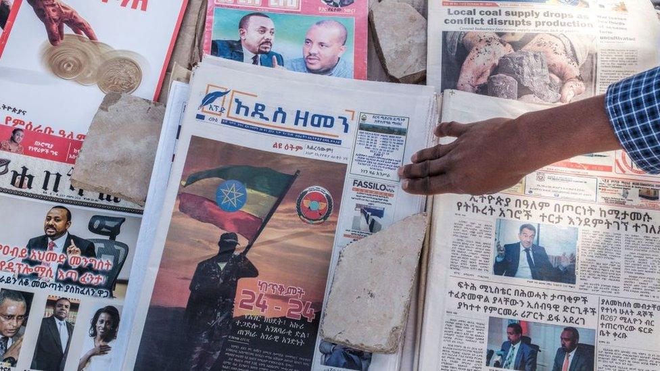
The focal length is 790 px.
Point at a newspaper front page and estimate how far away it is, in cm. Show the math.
Position in the image: (272, 216)
Edge pixels: (182, 367), (350, 81)
Size in pixels = sqrt((350 - 182)^2 + (367 - 81)^2) = 332 px
Actual size ≈ 38.4 cm
Distance = focal length * actual size / size in pixels = 790 * 38.4 / 332 = 91.4 cm
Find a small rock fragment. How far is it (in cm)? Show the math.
Position in the image: (374, 288)
Edge pixels: (348, 346), (409, 216)
Size in pixels = sqrt((409 - 348)^2 + (346 - 216)^2) = 144 px
Actual size ≈ 15.7 cm
Distance = focal length * actual size / size in pixels = 790 * 15.7 / 144 = 86.1 cm
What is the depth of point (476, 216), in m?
0.92
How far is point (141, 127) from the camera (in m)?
0.95
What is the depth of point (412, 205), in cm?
91.4
